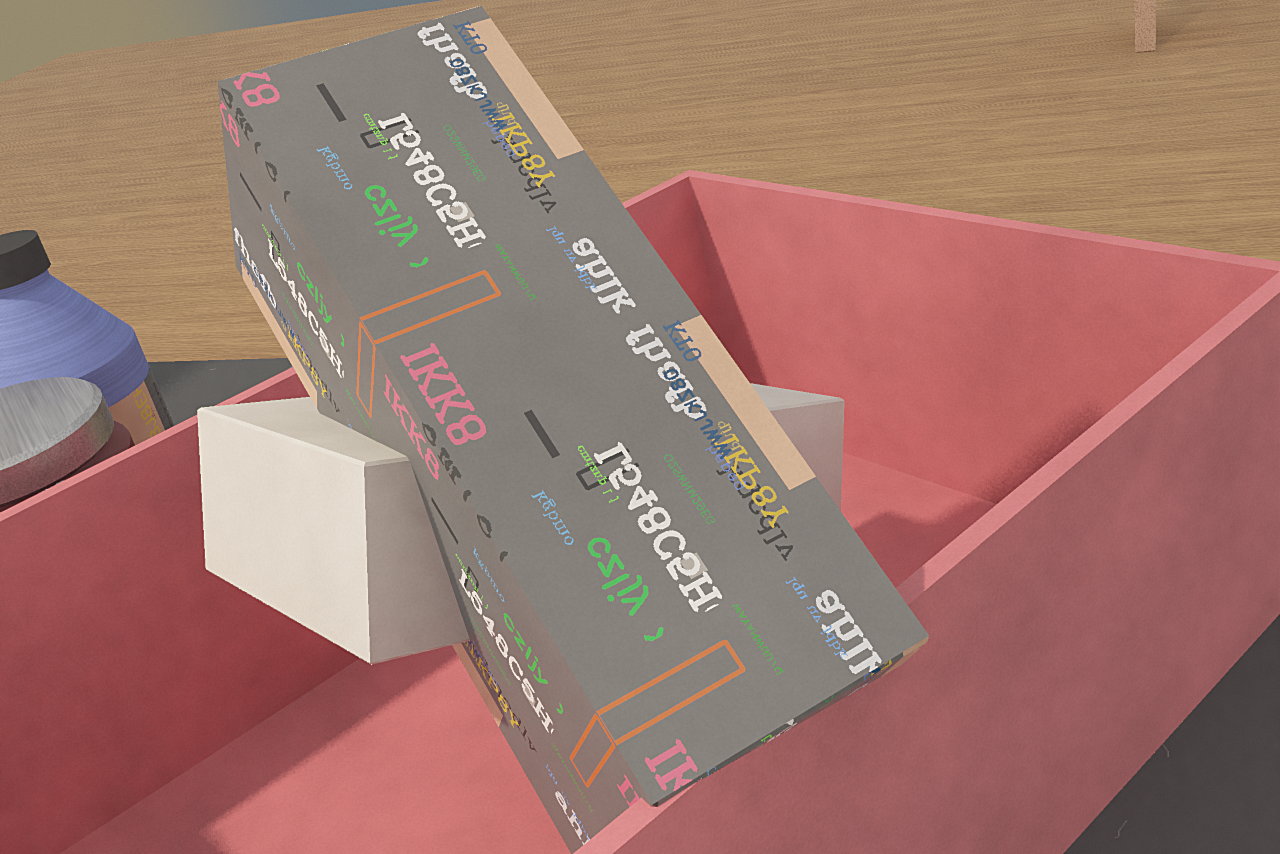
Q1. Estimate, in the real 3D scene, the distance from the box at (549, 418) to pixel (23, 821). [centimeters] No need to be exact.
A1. 27

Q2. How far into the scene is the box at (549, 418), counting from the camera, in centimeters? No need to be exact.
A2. 28

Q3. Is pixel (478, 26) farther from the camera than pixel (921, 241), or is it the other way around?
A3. pixel (921, 241)

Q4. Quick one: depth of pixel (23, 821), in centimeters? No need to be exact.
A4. 43

